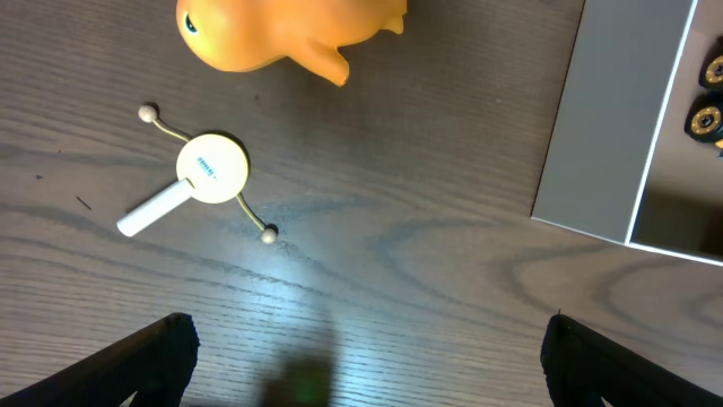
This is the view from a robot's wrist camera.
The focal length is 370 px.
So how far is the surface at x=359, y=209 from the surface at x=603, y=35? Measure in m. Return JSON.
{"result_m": 0.214}

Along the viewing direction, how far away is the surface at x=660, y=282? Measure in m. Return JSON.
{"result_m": 0.334}

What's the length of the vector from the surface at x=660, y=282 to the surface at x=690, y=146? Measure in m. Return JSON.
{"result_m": 0.124}

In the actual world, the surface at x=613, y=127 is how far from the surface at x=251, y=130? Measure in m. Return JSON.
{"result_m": 0.249}

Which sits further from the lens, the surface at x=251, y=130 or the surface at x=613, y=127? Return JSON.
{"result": "surface at x=251, y=130"}

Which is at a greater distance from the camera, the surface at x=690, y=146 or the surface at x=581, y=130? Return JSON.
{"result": "surface at x=690, y=146"}

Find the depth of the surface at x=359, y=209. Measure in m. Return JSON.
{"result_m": 0.292}

